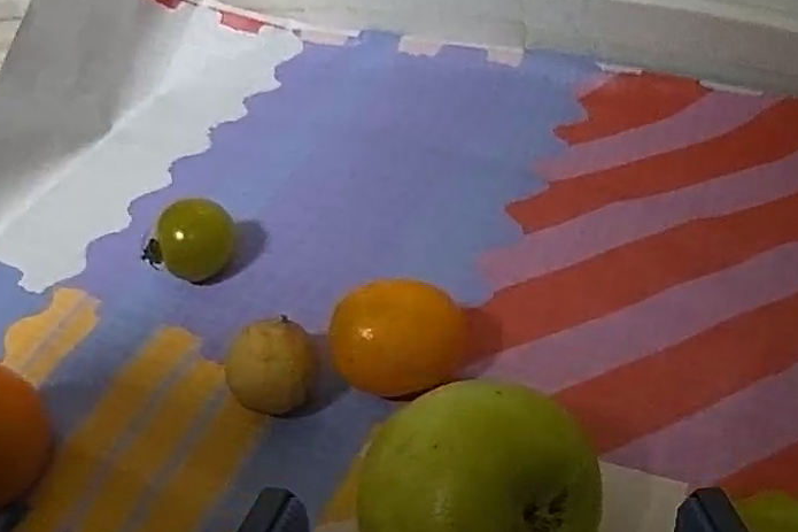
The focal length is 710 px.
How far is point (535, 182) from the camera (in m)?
0.253
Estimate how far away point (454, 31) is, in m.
0.315
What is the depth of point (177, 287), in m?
0.226
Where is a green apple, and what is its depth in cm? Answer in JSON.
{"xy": [478, 500], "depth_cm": 12.2}
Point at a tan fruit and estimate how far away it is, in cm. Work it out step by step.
Pixel: (273, 354)
Endpoints: (269, 318), (269, 414)
Apparent size = 414 - 318 = 96 px
True size ≈ 2.5 cm
Distance = focal length · true size / apparent size = 710 · 2.5 / 96 = 18.5 cm
